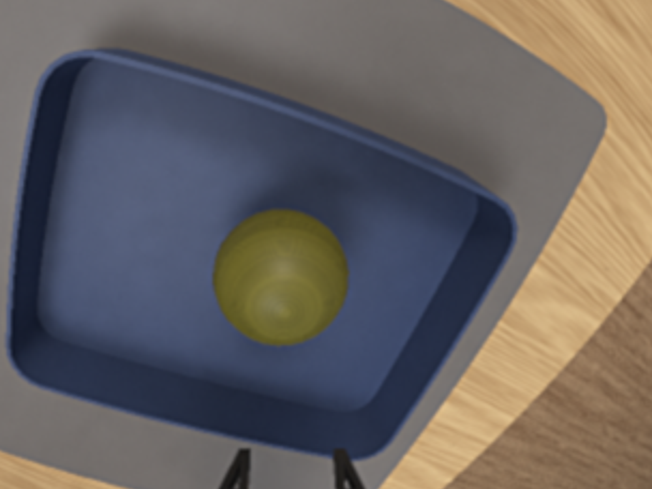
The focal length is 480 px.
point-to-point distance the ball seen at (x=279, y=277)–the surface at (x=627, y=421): 199 centimetres
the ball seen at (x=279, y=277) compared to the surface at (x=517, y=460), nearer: the ball seen at (x=279, y=277)
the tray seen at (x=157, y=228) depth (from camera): 25 centimetres
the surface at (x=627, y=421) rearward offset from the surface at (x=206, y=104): 137 centimetres
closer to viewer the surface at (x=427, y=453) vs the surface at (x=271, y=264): the surface at (x=271, y=264)
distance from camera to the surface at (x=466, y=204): 27 centimetres
